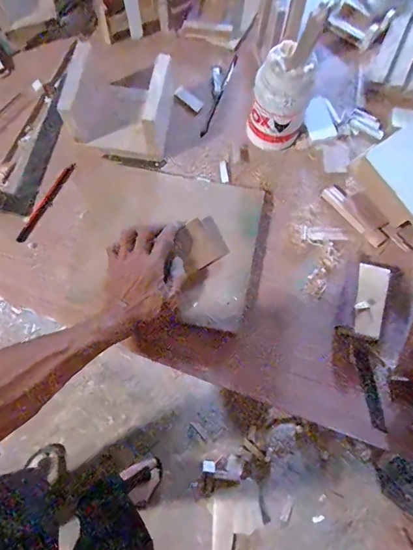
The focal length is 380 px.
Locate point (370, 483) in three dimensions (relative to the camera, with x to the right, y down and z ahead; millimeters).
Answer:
(463, 590, 1067)

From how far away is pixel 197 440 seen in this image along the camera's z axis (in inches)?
45.45

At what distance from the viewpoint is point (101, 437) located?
1.14 metres

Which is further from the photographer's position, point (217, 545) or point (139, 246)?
point (217, 545)

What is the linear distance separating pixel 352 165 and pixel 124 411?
0.97 m

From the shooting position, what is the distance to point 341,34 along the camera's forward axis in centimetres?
64.0

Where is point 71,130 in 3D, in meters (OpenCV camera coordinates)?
(-0.203, -0.218, 0.567)

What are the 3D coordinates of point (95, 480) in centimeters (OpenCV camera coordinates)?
(-31.9, 59.1, 108.5)

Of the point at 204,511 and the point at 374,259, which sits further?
the point at 204,511

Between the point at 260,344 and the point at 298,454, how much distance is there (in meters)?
0.80

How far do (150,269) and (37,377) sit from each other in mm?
180

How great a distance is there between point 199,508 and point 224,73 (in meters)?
1.15

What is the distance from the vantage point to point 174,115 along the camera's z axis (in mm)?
602

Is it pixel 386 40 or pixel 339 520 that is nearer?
pixel 386 40

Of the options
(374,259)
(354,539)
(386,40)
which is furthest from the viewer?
(354,539)

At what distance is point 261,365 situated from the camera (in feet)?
1.63

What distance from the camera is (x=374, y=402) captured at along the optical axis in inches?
19.03

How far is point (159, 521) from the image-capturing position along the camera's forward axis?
109.9cm

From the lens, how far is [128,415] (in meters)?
1.16

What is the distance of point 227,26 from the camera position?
0.62 m

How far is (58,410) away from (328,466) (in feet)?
2.74

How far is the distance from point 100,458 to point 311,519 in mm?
636

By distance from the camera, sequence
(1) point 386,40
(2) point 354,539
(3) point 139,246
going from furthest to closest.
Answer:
(2) point 354,539, (1) point 386,40, (3) point 139,246
